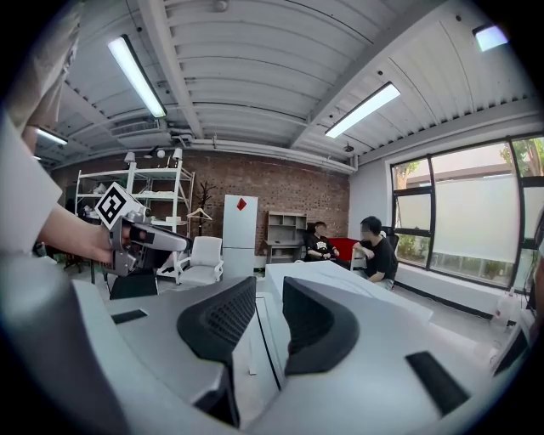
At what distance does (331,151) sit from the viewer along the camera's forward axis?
2.916 metres

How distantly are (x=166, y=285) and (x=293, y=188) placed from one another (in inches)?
126.97

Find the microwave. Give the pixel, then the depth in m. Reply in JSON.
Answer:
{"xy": [340, 281], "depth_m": 0.352}

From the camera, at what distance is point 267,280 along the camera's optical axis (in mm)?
477

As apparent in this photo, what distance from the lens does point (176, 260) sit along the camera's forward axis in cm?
176.6

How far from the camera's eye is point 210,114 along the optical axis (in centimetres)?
180.6

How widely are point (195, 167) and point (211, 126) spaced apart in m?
0.931

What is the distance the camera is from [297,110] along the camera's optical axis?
5.676 feet

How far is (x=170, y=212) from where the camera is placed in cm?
229.1

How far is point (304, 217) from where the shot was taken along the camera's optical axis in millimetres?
2875

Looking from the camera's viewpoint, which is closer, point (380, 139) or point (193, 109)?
point (193, 109)

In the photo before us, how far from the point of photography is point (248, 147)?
7.696 feet

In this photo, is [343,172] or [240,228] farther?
[343,172]

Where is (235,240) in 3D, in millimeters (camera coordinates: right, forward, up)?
(-599, 2014, -406)

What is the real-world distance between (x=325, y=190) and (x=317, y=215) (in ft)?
2.276

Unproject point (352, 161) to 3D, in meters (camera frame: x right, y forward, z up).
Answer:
(2.158, 2.978, 1.478)

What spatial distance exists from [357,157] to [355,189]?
84.8 cm

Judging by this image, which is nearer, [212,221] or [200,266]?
[200,266]
